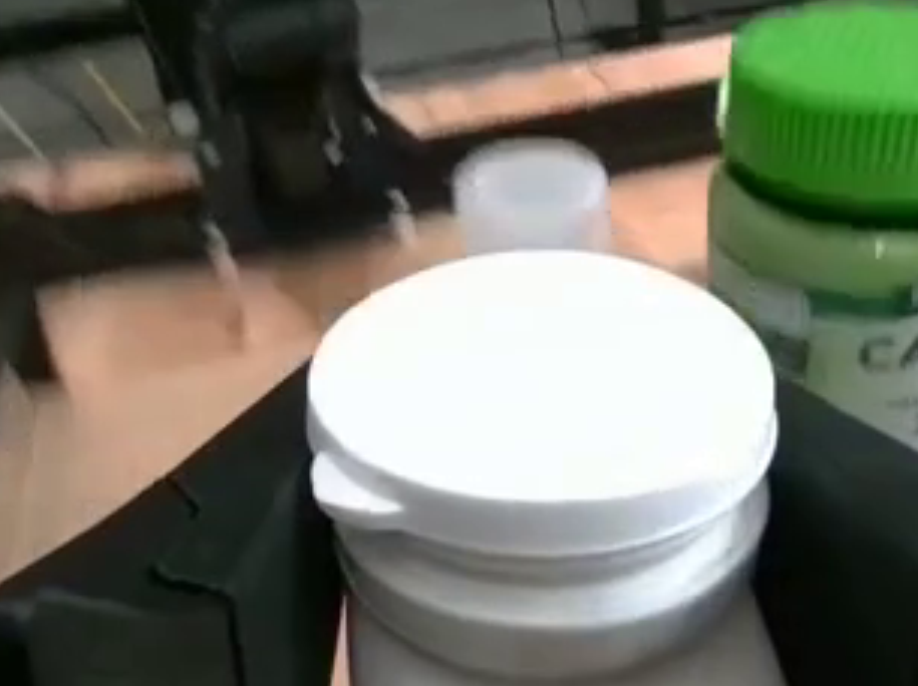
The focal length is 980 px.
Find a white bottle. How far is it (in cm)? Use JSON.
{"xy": [543, 389], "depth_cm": 7.9}
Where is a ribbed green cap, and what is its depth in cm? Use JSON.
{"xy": [877, 82], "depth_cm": 14.6}
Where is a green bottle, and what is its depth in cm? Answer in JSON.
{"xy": [856, 227], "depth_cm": 15.1}
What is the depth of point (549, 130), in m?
0.66
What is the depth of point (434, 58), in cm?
297.7
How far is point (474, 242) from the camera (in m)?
0.20
